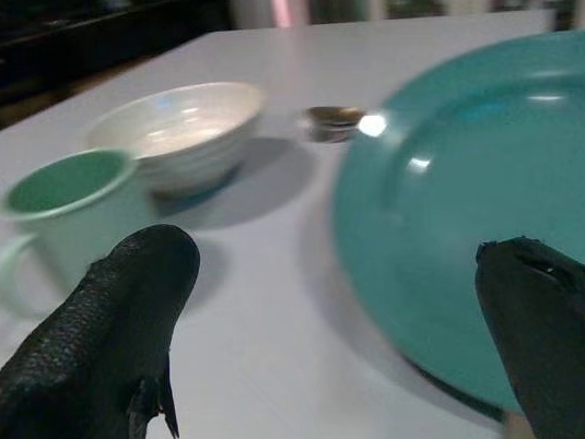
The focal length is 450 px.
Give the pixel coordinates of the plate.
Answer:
(490, 201)

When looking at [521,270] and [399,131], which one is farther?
[399,131]

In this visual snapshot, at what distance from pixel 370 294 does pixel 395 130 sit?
10.8 cm

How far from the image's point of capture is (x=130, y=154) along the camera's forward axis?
297mm

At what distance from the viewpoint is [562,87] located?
0.252 metres

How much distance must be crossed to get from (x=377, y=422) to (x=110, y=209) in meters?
0.184

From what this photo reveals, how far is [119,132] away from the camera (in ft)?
1.383

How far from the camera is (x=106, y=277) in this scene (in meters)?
0.072

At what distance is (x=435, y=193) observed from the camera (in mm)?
259

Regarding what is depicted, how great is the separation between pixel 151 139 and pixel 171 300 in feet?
1.256

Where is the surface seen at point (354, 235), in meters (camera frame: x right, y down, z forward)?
(0.034, 0.009, 0.244)

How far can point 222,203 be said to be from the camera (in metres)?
0.361

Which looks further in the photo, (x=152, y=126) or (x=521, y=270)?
(x=152, y=126)

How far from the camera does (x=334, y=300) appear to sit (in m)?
0.244

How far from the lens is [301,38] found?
32.40 inches

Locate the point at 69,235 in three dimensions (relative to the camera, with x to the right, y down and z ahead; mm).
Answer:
(-129, 9, 259)

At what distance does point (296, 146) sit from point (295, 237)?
0.145 m

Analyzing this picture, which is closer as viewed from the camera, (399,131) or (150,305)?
(150,305)
